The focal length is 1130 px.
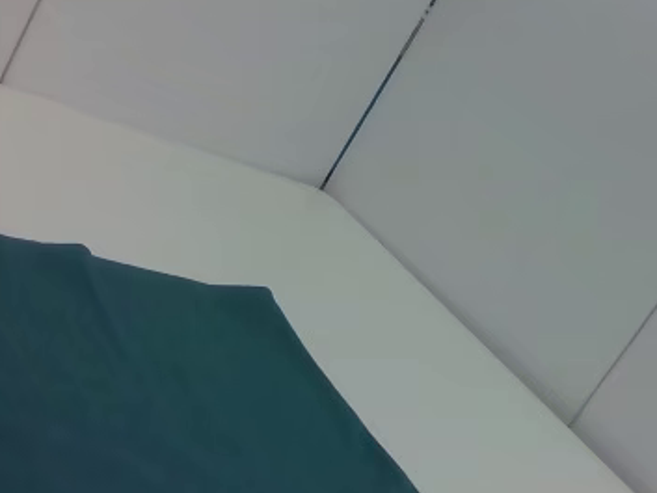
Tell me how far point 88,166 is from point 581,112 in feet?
1.398

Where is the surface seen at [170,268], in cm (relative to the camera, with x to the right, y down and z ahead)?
(-10.9, 1.6, 78.5)

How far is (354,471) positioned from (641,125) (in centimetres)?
45.3

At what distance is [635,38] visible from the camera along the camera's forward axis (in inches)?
38.21

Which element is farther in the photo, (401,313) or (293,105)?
(293,105)

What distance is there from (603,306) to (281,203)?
0.312 meters

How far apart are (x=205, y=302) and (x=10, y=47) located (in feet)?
1.011

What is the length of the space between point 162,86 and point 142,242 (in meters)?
0.258

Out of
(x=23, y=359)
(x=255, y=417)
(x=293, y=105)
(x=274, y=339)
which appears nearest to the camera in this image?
(x=23, y=359)

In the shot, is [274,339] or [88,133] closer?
[274,339]

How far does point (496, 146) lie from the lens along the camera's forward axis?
3.451ft

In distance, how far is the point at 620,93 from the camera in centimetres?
97.2

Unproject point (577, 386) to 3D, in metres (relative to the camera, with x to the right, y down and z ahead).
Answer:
(0.210, 0.118, 0.951)

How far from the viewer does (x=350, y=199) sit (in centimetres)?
116.4

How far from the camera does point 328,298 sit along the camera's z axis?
0.902 m

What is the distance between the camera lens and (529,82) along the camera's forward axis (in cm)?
103.9

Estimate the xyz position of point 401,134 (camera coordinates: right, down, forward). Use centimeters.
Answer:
(7.2, -11.2, 113.2)

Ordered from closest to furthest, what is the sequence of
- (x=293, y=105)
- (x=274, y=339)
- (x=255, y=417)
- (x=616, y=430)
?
(x=255, y=417), (x=274, y=339), (x=616, y=430), (x=293, y=105)

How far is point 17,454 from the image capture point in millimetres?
501

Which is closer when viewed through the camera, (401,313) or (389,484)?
(389,484)

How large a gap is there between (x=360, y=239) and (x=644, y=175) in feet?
0.930

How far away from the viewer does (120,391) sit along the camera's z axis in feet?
1.950

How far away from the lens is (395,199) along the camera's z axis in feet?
3.687
